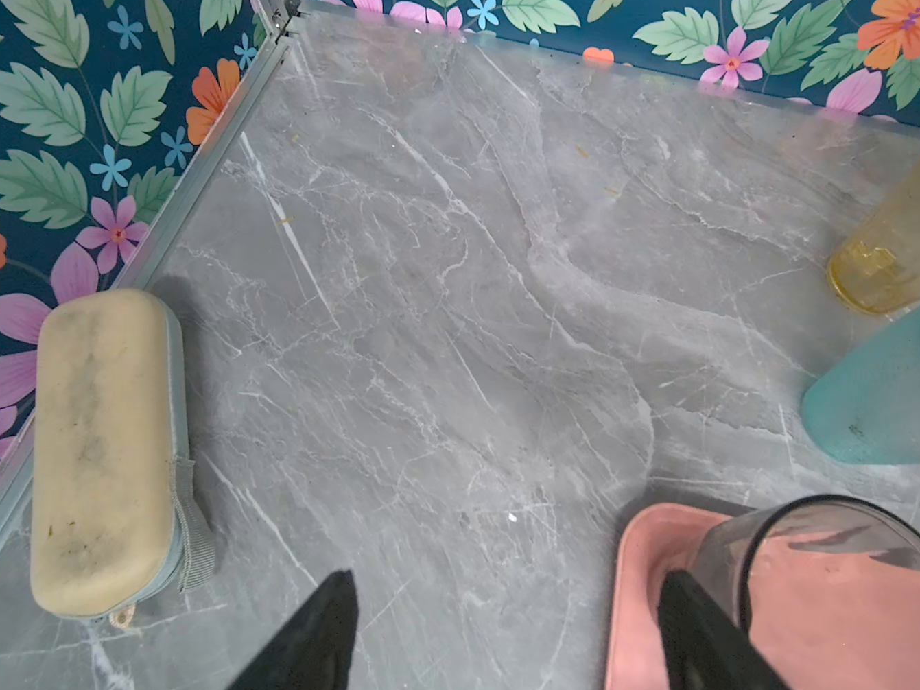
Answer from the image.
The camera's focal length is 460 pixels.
At full length, the cream pouch at (121, 529) measures close to 6.9 inches.
